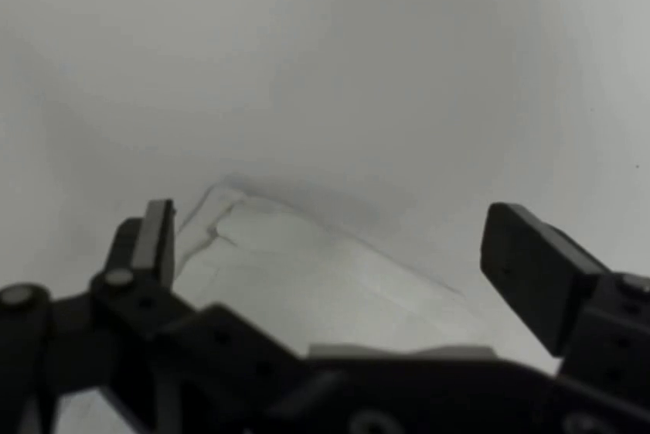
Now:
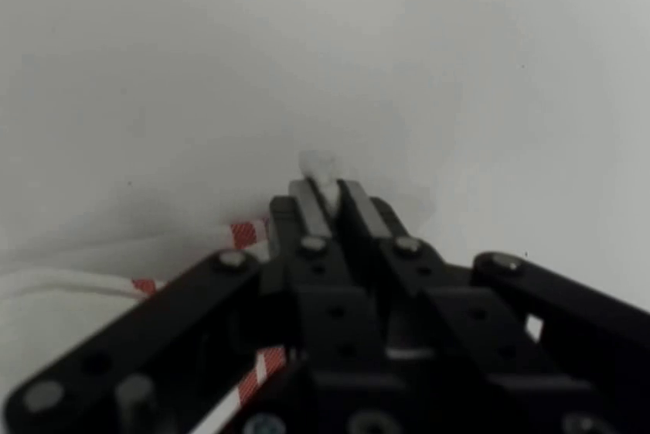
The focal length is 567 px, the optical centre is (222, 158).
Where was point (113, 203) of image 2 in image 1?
hidden
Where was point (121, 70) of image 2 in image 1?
[186, 232]
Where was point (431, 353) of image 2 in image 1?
on the gripper
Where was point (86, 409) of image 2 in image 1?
on the gripper
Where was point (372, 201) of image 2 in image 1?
on the gripper
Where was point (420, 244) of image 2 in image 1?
on the gripper
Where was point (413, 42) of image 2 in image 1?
[498, 158]
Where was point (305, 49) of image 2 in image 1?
[378, 183]
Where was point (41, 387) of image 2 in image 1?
on the gripper
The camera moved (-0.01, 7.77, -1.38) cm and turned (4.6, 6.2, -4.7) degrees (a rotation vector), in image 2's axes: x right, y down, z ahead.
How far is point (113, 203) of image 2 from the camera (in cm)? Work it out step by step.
Same point in image 1: hidden, so can't triangulate
Depth by eye ≈ 23.9 cm
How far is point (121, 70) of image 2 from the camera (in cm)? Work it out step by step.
Same point in image 1: (186, 232)
Lens distortion: small
Corrected for the turn = (186, 232) rotated by (-4.6, -6.2, 4.7) degrees = (115, 274)
Shift in y = 274 - 70 = 204 px
Pixels from centre = 274 - 158 = 116 px
Depth = (focal length * move down - pixels from centre * move ahead) / shift = (567 * 7.77 - 116 * (-1.38)) / 204 = (4405.59 - (-160.08)) / 204 = 4565.67 / 204 = 22.4 cm
